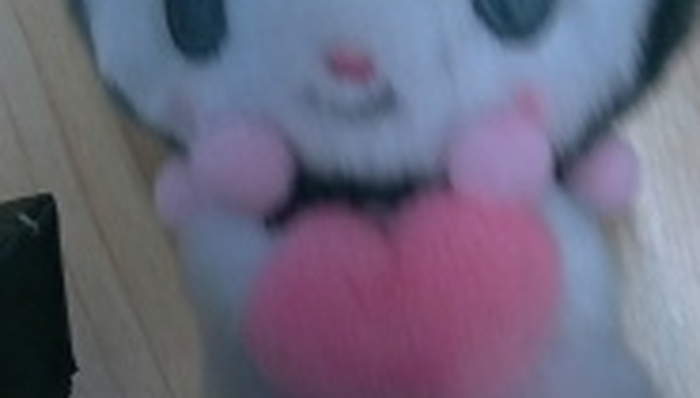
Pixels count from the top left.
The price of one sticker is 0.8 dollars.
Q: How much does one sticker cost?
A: 0.8 dollars
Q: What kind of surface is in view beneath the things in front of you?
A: A light wooden surface
Q: How far apart are the plush toy located at (391, 202) and pixel (187, 392) in real space, point to point?
A: Roughly 7.2 cm in a straight line.
Q: Depth estimate for pixel (573, 289), please.
A: It's roughly 7.1 cm from the lens.
Q: pixel (187, 392) vs pixel (368, 377), which is further away
A: Pixel (187, 392) is further.
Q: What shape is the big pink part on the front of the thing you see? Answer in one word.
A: Heart
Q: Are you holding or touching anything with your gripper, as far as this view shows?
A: No, nothing can be seen held or touched by the gripper.
Q: What is the depth value of the plush toy located at (391, 202)?
A: Its depth is about 7.0 cm.
